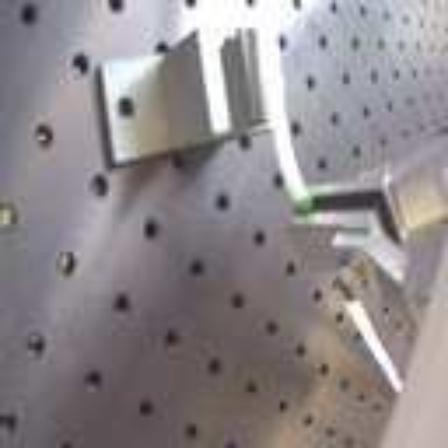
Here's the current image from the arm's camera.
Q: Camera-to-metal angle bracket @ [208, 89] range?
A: 12.2 cm
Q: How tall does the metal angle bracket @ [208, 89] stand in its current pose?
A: 2.9 cm
